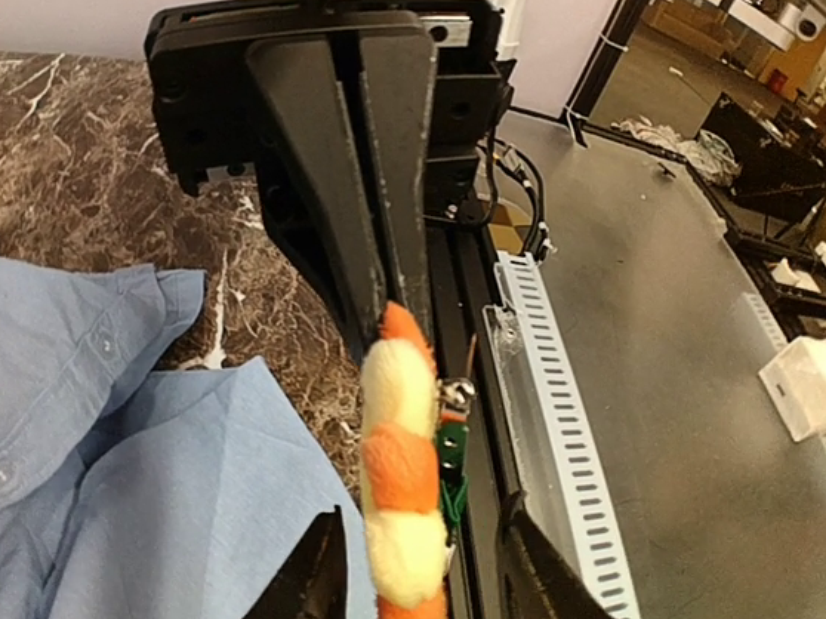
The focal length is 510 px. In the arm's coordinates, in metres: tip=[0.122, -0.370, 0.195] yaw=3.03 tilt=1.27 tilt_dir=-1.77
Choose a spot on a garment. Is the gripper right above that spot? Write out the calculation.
Garment: pixel (108, 492)
Where the gripper would land: below the image
Offset right in the image ~ -0.110 m
Offset up in the image ~ 0.044 m
Image right, in the arm's axes = (cos(yaw), sin(yaw)) = (cos(3.03), sin(3.03)) = (-0.994, 0.111)
Image up, in the arm's axes = (-sin(yaw), cos(yaw)) = (-0.111, -0.994)
Move = offset right * image right + offset up * image up = -0.110 * (-0.994, 0.111) + 0.044 * (-0.111, -0.994) = (0.104, -0.056) m
New position = tip + move = (0.122, -0.370) + (0.104, -0.056) = (0.226, -0.426) m
Length of the move = sqrt(0.104**2 + (-0.056)**2) = 0.118 m
Lined up (within 0.02 m)? 0.118 >= 0.02, so no
